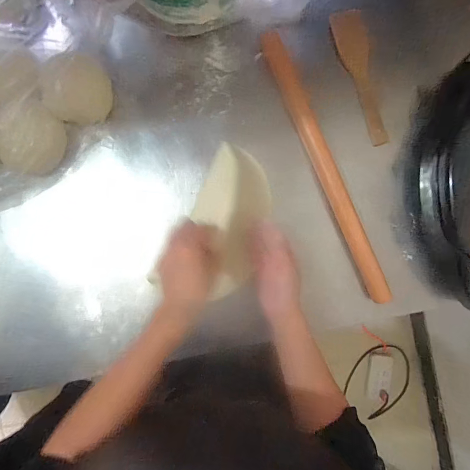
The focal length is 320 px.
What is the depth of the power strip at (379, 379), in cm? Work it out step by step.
Endpoints: (383, 353), (379, 405)
Actual size ≈ 22.5 cm
Apparent size = √((383 − 379)² + (405 − 353)²) = 52 px
Distance from the camera = focal length × actual size ÷ apparent size = 320 × 22.5 ÷ 52 = 138.5 cm
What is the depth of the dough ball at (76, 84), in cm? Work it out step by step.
Endpoints: (40, 88), (112, 88)
Actual size ≈ 12.1 cm
Apparent size = 112 − 40 = 72 px
Distance from the camera = focal length × actual size ÷ apparent size = 320 × 12.1 ÷ 72 = 53.8 cm
